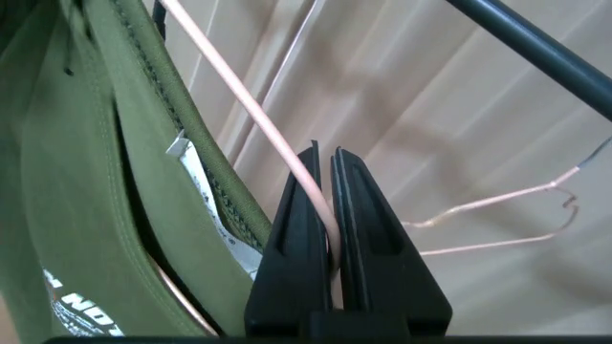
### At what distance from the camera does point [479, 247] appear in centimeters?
57.4 cm

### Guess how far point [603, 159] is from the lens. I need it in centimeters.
41.5 cm

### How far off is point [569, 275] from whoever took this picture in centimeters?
51.8 cm

